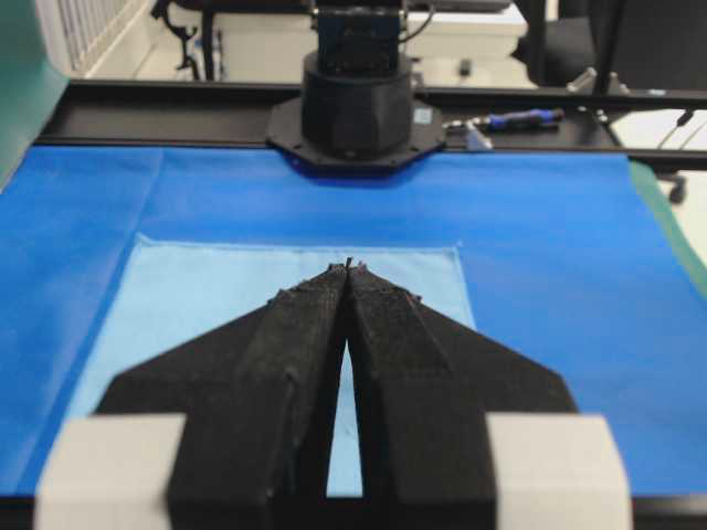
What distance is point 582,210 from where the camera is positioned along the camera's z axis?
2.349 ft

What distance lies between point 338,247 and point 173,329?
0.174m

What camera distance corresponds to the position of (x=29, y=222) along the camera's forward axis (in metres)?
0.672

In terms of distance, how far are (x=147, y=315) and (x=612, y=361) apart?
1.177ft

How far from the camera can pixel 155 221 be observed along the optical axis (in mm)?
676

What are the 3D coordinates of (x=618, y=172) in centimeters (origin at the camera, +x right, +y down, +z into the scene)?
(31.3, -9.9, 79.3)

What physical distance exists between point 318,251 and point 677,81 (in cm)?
118.1

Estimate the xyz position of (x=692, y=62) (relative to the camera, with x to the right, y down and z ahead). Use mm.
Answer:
(741, -418, 1473)

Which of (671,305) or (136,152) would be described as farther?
(136,152)

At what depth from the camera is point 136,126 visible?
2.787 feet

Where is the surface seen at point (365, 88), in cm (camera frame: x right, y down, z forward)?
(2.5, -17.5, 71.4)

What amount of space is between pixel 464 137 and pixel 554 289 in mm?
306

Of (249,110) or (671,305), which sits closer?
(671,305)

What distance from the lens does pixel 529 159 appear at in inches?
32.06

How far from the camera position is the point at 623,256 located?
643 millimetres

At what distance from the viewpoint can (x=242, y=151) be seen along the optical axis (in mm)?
811

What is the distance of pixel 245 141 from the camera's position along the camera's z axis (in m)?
0.821

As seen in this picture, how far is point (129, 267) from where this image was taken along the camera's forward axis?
1.999 ft

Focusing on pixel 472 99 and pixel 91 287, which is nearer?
pixel 91 287

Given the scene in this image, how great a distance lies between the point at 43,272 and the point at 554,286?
1.438 ft

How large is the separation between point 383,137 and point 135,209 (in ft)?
0.875
